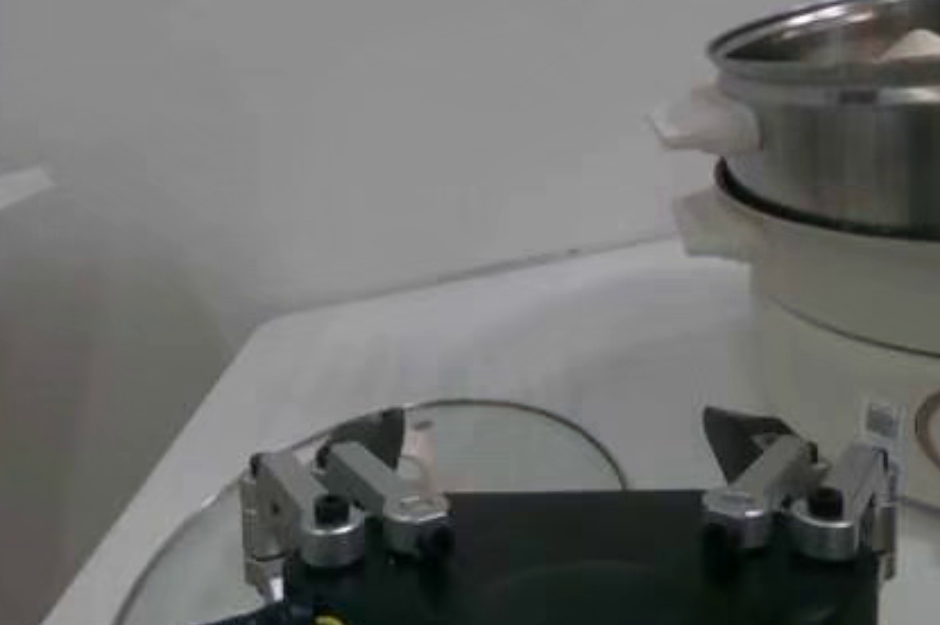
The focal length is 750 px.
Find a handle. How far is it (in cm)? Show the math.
Pixel: (698, 123)
Edge pixels: (651, 121), (757, 121)
Apparent size = 757 - 651 = 106 px
Actual size ≈ 5.4 cm
Depth = focal length × actual size / apparent size = 750 × 5.4 / 106 = 38.2 cm
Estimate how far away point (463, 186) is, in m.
0.743
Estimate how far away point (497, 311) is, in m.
0.677
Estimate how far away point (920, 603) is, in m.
0.313
